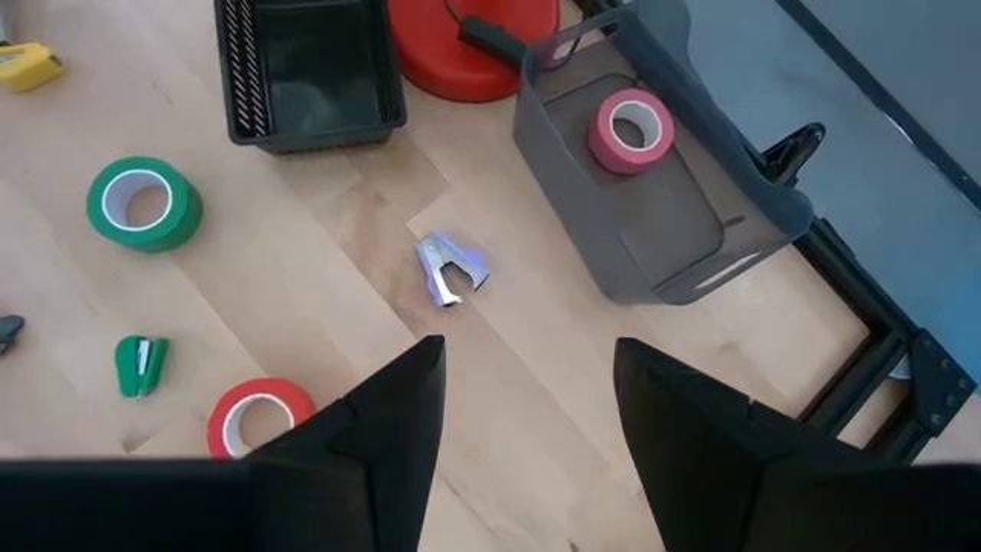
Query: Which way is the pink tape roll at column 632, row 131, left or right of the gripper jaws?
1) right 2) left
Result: 1)
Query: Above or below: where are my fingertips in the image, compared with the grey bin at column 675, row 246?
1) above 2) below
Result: 2)
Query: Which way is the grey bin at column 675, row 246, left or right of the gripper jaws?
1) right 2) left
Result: 1)
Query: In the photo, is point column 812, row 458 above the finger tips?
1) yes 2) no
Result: 2)
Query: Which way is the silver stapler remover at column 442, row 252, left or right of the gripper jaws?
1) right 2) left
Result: 2)
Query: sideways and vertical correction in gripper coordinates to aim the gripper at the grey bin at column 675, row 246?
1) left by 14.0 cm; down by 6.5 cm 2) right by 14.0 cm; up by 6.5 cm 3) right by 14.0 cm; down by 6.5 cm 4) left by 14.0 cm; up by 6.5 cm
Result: 3)
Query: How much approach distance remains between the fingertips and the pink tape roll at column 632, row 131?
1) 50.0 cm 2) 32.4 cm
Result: 2)
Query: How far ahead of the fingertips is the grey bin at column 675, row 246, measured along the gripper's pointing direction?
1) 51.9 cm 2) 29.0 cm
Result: 2)
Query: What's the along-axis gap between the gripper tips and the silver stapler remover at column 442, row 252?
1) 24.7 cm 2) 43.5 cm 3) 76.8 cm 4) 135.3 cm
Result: 1)
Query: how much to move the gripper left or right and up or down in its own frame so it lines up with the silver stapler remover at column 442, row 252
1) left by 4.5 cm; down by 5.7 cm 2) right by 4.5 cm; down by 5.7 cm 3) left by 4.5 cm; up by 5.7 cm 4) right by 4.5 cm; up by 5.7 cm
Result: 1)
